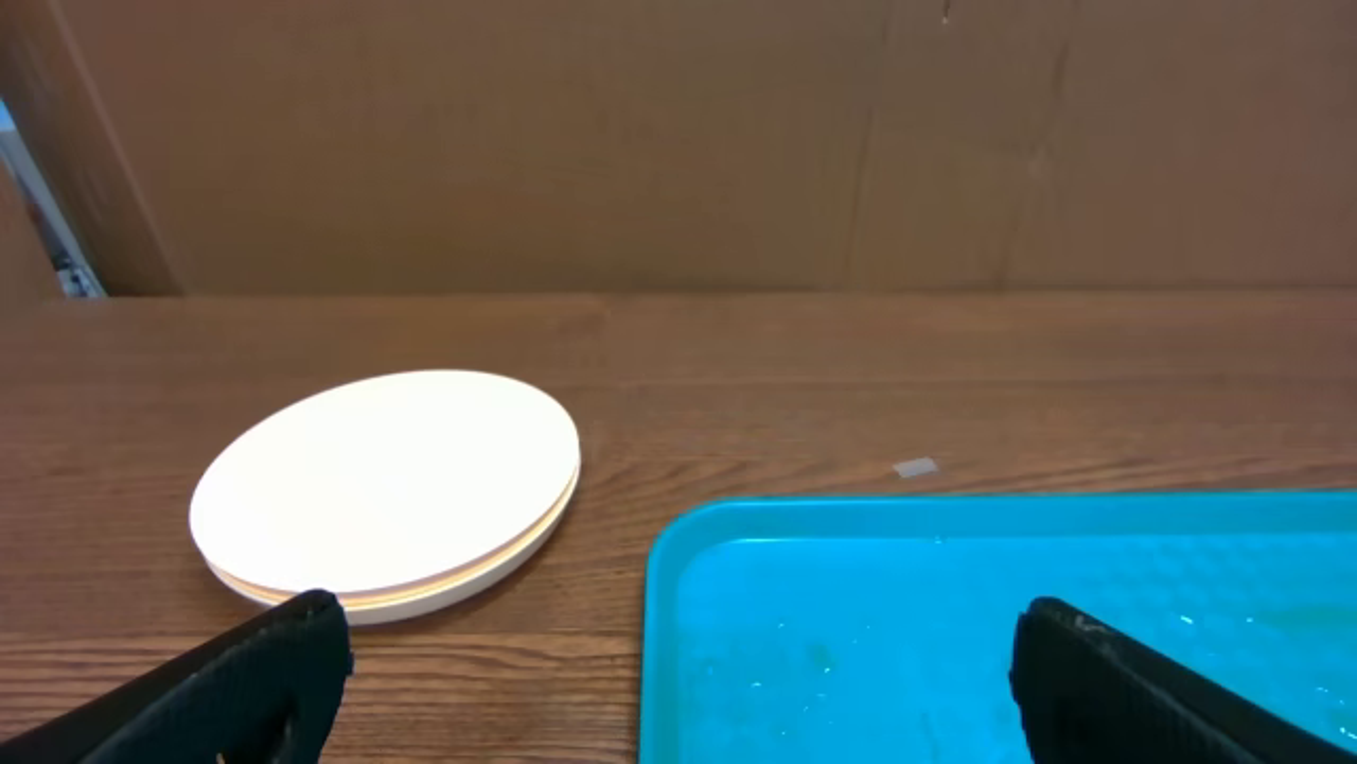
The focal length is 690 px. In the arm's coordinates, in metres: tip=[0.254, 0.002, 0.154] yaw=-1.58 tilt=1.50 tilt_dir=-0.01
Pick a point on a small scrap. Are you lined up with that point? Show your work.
Small scrap: pixel (914, 467)
Where the gripper would land if it went straight down: below the image
Offset right in the image ≈ 0.138 m
Offset up in the image ≈ 0.255 m
Image right, in the arm's axes = (cos(yaw), sin(yaw)) = (cos(-1.58), sin(-1.58)) = (-0.009, -1.000)
Image up, in the arm's axes = (-sin(yaw), cos(yaw)) = (1.000, -0.009)
Move = offset right · image right + offset up · image up = 0.138 · (-0.009, -1.000) + 0.255 · (1.000, -0.009) = (0.254, -0.140) m
Target = tip + move = (0.254, 0.002) + (0.254, -0.140) = (0.508, -0.138) m
Length of the move = √(0.254² + (-0.140)²) = 0.290 m
Lined up (within 0.02 m)? 0.290 ≥ 0.02, so no
